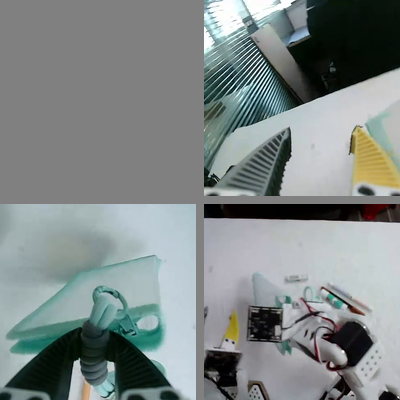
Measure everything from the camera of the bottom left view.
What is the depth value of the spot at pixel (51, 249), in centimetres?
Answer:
About 30.6 cm from the camera.
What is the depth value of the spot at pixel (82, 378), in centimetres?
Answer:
About 31.7 cm from the camera.
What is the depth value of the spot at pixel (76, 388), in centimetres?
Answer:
About 31.3 cm from the camera.
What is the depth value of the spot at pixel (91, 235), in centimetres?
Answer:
About 33.2 cm from the camera.
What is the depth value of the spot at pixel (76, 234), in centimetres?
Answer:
About 32.3 cm from the camera.
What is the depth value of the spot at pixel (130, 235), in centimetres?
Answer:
About 36.2 cm from the camera.
